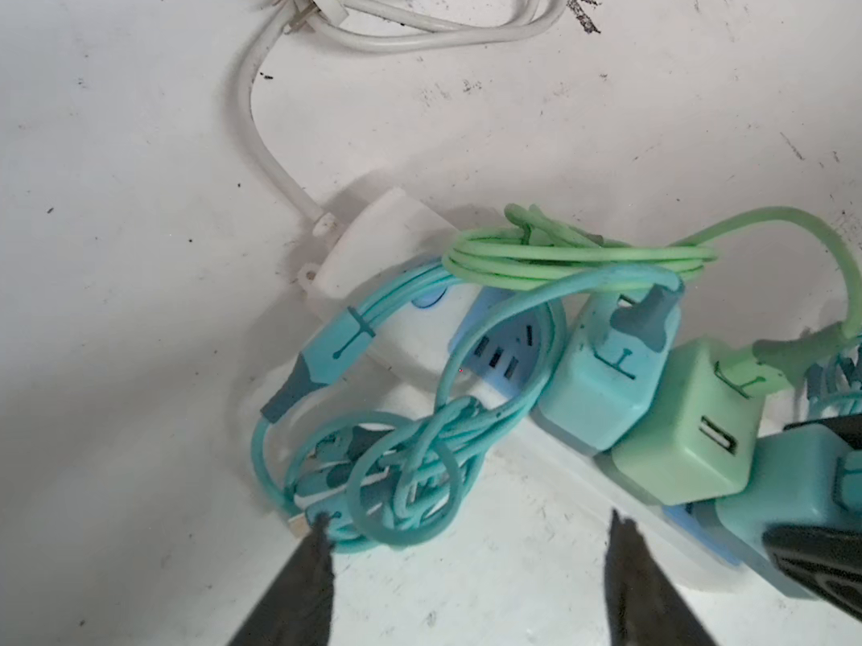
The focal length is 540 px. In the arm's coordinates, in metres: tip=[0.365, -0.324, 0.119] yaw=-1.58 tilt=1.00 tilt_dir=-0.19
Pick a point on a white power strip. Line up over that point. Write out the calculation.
White power strip: pixel (397, 232)
Spot straight below the gripper: (376, 561)
Error right in the picture ≈ -0.004 m
Error up in the picture ≈ 0.101 m
Picture right, in the arm's axes = (cos(yaw), sin(yaw)) = (cos(-1.58), sin(-1.58)) = (-0.009, -1.000)
Picture up, in the arm's axes = (-sin(yaw), cos(yaw)) = (1.000, -0.009)
Move = error right × picture right + error up × picture up = -0.004 × (-0.009, -1.000) + 0.101 × (1.000, -0.009) = (0.101, 0.003) m
Target = tip + move = (0.365, -0.324) + (0.101, 0.003) = (0.466, -0.321) m
Distance to move = √(0.101² + 0.003²) = 0.101 m
Lined up before moving (within 0.02 m)? 0.101 ≥ 0.02, so no
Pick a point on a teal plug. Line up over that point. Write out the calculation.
Teal plug: pixel (600, 389)
Spot straight below the gripper: (376, 561)
Error right in the picture ≈ 0.048 m
Error up in the picture ≈ 0.038 m
Picture right, in the arm's axes = (cos(yaw), sin(yaw)) = (cos(-1.58), sin(-1.58)) = (-0.009, -1.000)
Picture up, in the arm's axes = (-sin(yaw), cos(yaw)) = (1.000, -0.009)
Move = error right × picture right + error up × picture up = 0.048 × (-0.009, -1.000) + 0.038 × (1.000, -0.009) = (0.038, -0.048) m
Target = tip + move = (0.365, -0.324) + (0.038, -0.048) = (0.403, -0.372) m
Distance to move = √(0.038² + (-0.048)²) = 0.061 m
Lined up before moving (within 0.02 m)? 0.061 ≥ 0.02, so no
